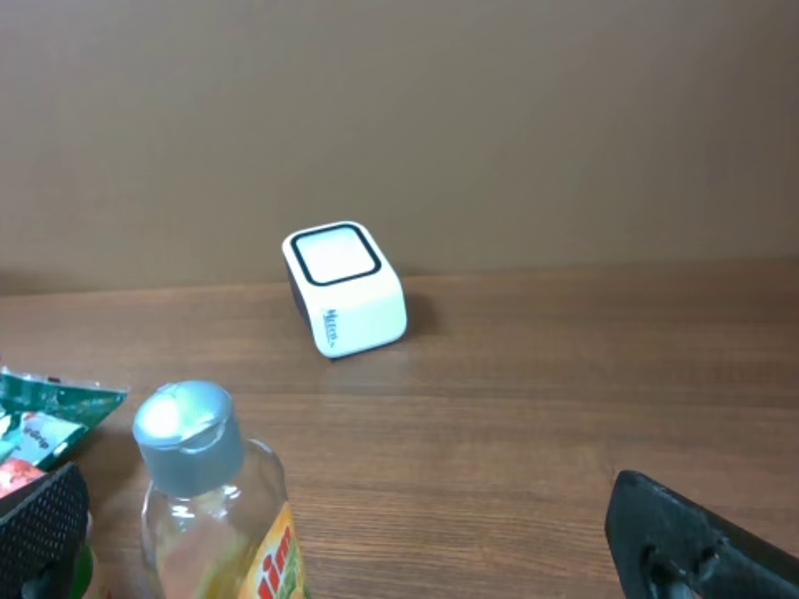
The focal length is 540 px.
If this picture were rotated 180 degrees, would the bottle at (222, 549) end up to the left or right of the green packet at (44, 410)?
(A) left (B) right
(A) left
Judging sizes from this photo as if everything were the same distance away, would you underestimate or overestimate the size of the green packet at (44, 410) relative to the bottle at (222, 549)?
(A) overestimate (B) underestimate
(B) underestimate
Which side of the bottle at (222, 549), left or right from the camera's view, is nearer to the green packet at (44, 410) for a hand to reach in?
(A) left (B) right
(A) left
